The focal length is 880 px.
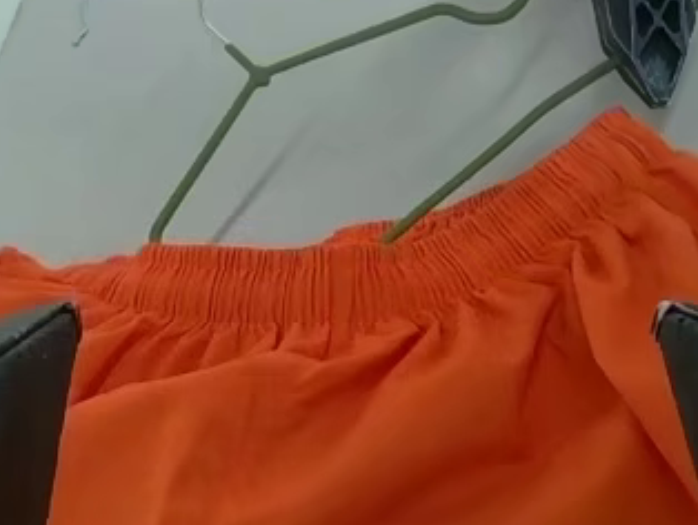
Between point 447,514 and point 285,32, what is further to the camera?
point 285,32

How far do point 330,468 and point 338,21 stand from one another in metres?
0.239

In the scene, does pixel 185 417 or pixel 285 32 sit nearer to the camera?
pixel 185 417

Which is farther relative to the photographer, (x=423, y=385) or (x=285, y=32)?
(x=285, y=32)

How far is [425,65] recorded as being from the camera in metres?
0.385

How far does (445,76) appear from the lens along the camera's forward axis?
0.376 m

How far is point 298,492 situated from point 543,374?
7.9 centimetres

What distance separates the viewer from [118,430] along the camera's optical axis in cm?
27.0

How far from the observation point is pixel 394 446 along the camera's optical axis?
250 mm

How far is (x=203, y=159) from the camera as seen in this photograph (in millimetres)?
386

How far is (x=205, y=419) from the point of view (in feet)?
0.868

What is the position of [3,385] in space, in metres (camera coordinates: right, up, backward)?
(-0.031, -0.011, -0.076)

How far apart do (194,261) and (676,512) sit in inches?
6.92

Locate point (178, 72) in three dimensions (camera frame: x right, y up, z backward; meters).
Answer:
(-0.083, 0.093, -0.429)

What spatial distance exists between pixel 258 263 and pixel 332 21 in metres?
0.160

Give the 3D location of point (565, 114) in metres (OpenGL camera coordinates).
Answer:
(0.082, 0.056, -0.342)

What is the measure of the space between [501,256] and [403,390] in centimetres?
5.8

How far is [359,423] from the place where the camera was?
26.0 centimetres

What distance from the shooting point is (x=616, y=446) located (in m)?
0.240

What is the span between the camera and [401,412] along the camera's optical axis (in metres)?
0.255

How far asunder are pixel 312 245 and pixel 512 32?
0.143m
